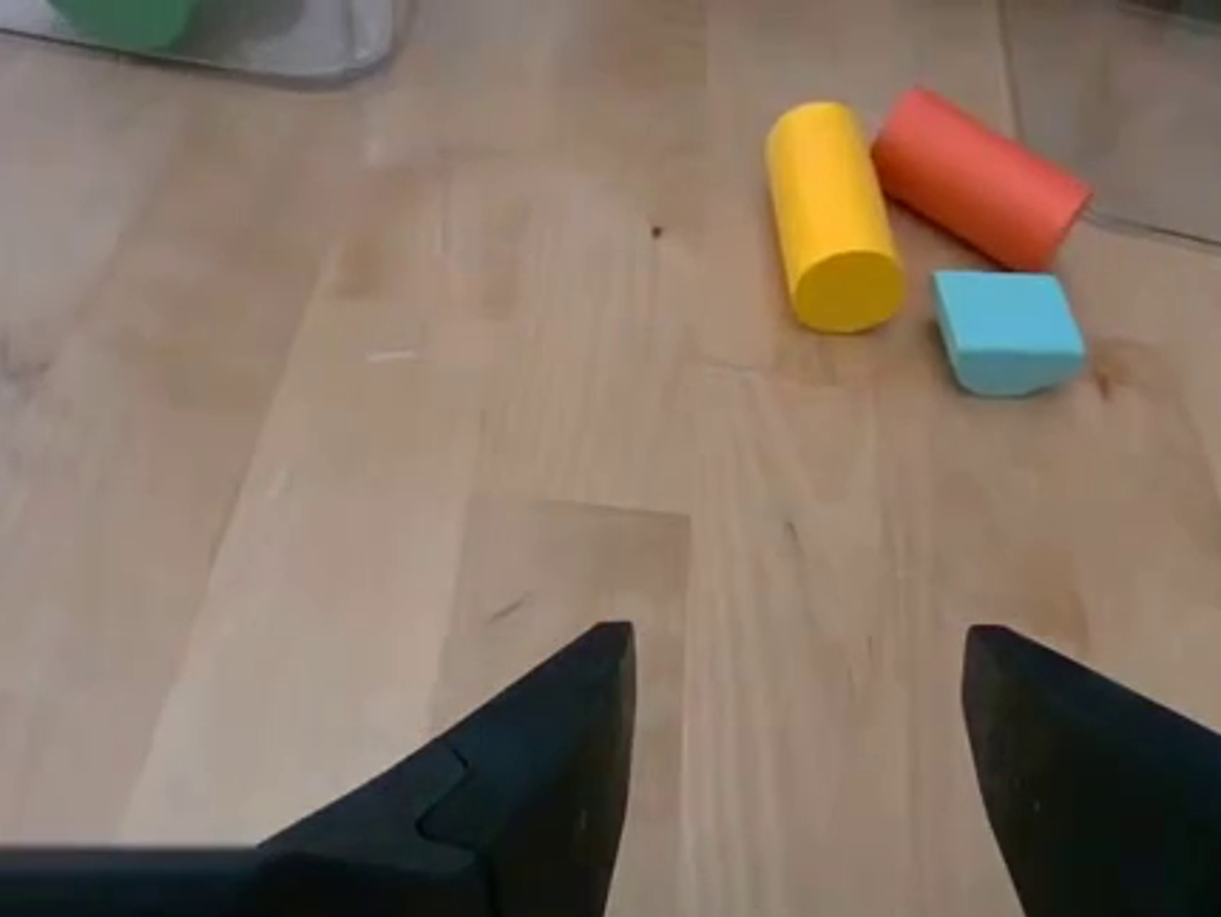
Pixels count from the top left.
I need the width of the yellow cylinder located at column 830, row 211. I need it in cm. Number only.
2.8
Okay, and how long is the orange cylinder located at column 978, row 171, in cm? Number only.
6.1
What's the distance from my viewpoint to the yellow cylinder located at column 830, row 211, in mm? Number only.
232
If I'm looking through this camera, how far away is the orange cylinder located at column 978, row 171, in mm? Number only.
257
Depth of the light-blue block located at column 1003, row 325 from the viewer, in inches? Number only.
9.2
